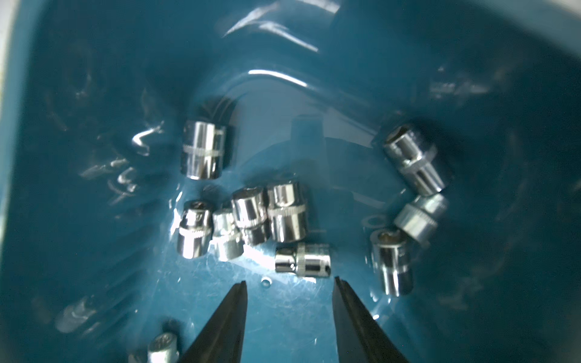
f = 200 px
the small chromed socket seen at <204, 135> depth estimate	9.4 cm
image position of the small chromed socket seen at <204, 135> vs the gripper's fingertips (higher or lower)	Higher
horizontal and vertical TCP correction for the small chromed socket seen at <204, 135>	Left 3.9 cm, up 6.2 cm
